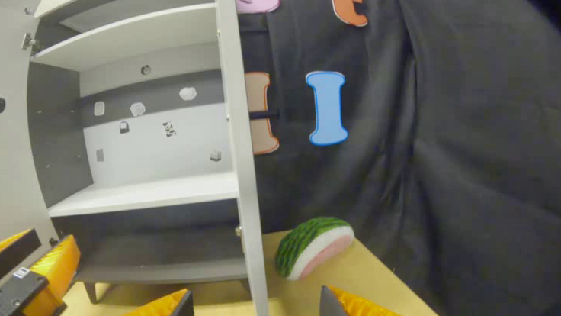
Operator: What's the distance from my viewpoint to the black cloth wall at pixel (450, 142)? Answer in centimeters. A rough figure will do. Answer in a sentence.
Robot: The black cloth wall at pixel (450, 142) is at a depth of 73 centimeters.
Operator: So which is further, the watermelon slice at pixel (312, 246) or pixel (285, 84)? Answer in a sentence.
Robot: As for the watermelon slice at pixel (312, 246) and pixel (285, 84), the farther away is pixel (285, 84).
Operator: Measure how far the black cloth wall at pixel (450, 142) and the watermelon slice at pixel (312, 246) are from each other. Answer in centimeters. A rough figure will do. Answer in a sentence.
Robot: In the real scene, the black cloth wall at pixel (450, 142) and the watermelon slice at pixel (312, 246) are separated by 66 centimeters, point to point.
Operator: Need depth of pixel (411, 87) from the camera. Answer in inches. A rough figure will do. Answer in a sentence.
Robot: The estimated depth of pixel (411, 87) from the camera is 32 inches.
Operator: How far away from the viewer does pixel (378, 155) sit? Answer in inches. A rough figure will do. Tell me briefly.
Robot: The camera sees pixel (378, 155) at a depth of 33 inches.
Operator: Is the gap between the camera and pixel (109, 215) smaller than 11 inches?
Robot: No
